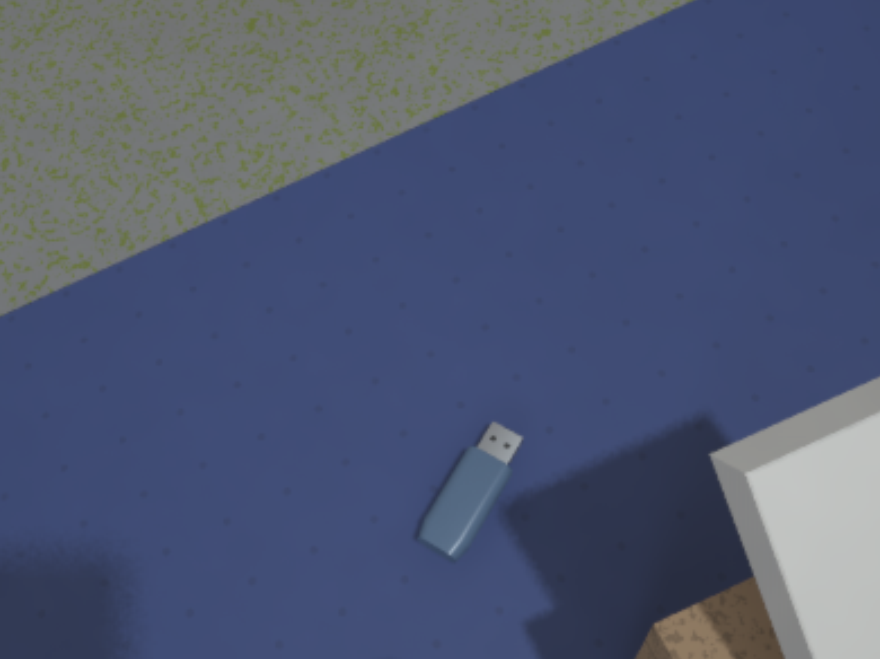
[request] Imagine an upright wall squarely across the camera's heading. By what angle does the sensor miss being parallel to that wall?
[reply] 64°
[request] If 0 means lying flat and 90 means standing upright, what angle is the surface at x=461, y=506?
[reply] 0°
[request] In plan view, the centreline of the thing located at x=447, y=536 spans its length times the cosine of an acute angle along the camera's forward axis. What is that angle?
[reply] 35°
